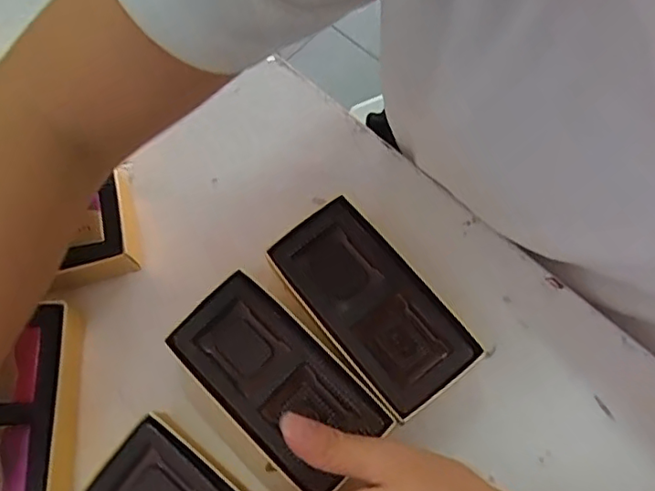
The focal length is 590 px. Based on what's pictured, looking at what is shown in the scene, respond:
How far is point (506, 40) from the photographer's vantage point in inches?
9.05

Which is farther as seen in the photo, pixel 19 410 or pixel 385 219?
pixel 385 219

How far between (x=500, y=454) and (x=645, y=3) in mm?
220

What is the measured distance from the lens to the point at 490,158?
0.936 ft

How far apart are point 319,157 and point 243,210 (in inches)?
2.29

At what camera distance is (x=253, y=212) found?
1.204 feet

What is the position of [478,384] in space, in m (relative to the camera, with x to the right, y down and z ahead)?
(0.081, 0.075, 0.325)

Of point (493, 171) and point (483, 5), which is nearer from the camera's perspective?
point (483, 5)

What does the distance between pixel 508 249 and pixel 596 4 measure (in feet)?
0.535

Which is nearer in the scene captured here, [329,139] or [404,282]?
[404,282]

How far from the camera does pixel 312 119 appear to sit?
15.16 inches

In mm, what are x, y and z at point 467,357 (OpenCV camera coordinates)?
(70, 56, 300)

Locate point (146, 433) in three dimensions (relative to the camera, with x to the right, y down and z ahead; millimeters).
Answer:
(-89, 92, 286)

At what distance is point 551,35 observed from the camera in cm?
22.4

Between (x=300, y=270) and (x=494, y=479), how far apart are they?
147mm

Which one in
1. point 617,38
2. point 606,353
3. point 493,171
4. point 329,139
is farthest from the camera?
point 329,139

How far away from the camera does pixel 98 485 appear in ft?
0.924

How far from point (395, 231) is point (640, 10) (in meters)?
0.179

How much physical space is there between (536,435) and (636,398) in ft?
0.187

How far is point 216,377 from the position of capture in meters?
0.306

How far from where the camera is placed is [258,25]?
0.240 metres

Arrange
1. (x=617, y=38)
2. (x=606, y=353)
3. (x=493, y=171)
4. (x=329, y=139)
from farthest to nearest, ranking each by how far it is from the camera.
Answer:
(x=329, y=139) > (x=606, y=353) > (x=493, y=171) > (x=617, y=38)

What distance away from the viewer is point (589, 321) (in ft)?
1.102
